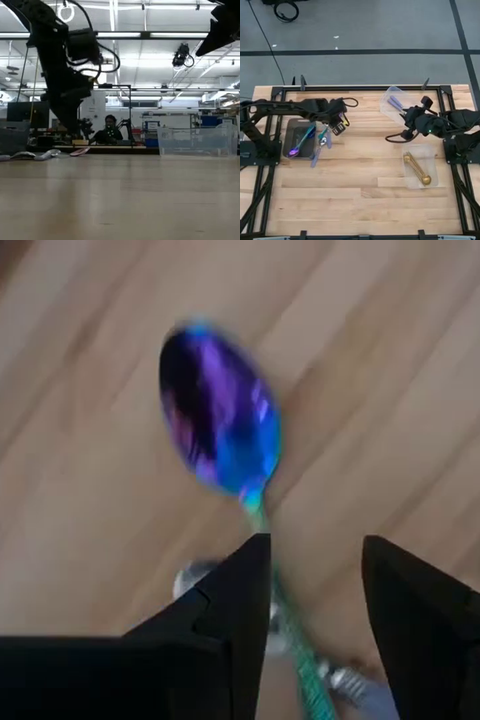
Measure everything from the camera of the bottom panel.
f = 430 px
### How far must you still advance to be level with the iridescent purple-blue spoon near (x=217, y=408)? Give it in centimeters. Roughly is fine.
Looks like 5 centimeters.

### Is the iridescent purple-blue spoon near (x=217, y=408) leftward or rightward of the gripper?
Pretty sure it's left.

